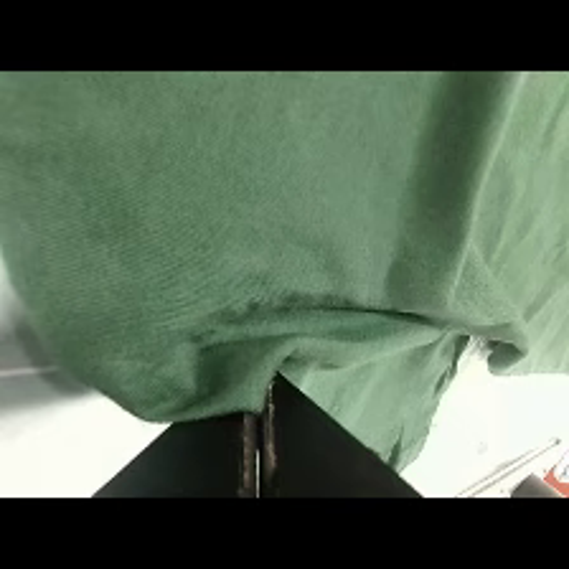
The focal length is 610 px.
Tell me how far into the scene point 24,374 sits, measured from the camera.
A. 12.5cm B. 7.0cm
A
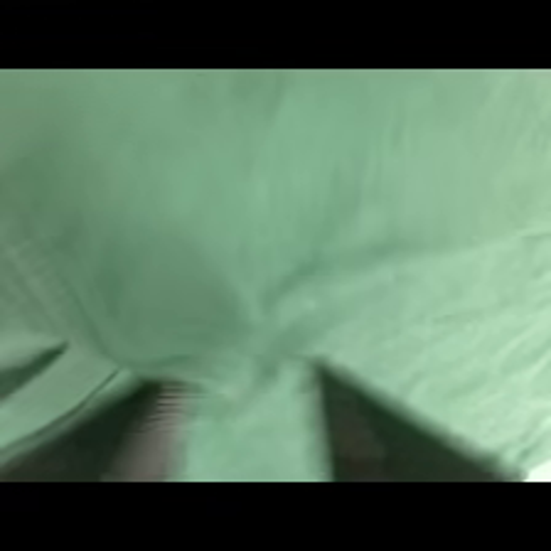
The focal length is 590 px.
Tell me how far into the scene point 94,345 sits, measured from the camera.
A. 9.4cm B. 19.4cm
B
